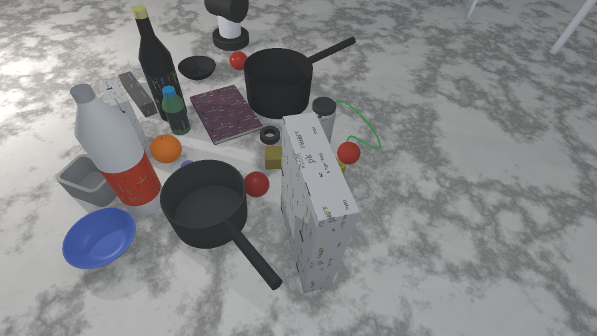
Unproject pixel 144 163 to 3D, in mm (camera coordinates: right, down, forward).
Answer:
(-305, -10, 617)

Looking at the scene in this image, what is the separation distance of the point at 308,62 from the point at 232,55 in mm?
271

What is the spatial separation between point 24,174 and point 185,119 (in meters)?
0.397

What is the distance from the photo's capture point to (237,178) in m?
0.692

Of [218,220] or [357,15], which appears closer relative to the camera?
[218,220]

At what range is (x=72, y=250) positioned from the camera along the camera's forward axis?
24.42 inches

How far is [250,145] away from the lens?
2.787 feet

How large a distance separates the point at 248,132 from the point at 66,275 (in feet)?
1.693

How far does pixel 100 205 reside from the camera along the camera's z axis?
0.699m

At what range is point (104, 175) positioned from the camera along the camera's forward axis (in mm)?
587

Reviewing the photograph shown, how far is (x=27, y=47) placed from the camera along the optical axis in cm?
108.5

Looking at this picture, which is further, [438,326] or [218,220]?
[218,220]

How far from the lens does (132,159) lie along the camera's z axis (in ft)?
1.900

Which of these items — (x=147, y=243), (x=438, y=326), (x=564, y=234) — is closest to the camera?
(x=438, y=326)

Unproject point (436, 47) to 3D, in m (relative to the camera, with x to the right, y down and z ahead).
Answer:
(0.549, -0.483, 1.238)

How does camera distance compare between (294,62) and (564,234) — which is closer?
(564,234)

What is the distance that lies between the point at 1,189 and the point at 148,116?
1.208 feet

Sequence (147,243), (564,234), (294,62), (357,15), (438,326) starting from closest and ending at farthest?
(438,326)
(147,243)
(564,234)
(294,62)
(357,15)

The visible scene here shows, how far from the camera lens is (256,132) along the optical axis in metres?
0.883

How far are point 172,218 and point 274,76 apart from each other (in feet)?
1.895

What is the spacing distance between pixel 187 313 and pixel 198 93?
2.144 ft

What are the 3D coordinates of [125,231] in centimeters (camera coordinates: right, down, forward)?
(-37.0, 13.6, 66.4)

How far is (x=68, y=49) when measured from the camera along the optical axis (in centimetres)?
109.3
